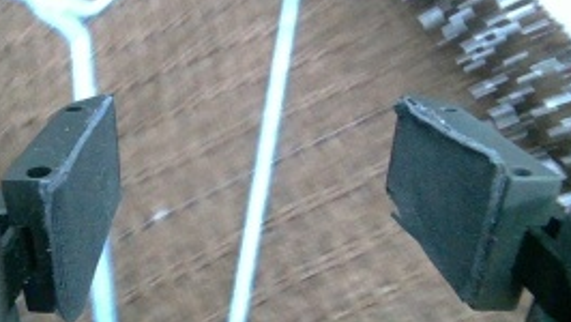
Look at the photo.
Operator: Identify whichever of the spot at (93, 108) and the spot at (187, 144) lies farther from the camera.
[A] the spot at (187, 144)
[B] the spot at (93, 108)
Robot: [A] the spot at (187, 144)
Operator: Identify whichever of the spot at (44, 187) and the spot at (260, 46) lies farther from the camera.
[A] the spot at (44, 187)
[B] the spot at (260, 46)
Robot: [B] the spot at (260, 46)
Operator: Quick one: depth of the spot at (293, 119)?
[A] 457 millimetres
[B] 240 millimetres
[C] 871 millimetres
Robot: [B] 240 millimetres
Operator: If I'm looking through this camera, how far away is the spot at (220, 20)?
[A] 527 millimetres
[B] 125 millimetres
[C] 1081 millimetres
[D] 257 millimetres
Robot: [D] 257 millimetres
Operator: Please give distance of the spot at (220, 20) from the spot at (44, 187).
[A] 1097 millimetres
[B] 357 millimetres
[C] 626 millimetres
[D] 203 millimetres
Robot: [D] 203 millimetres
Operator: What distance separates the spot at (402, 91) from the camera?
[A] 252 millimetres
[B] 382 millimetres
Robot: [A] 252 millimetres
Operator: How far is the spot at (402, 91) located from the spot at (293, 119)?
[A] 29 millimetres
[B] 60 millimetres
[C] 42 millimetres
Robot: [B] 60 millimetres
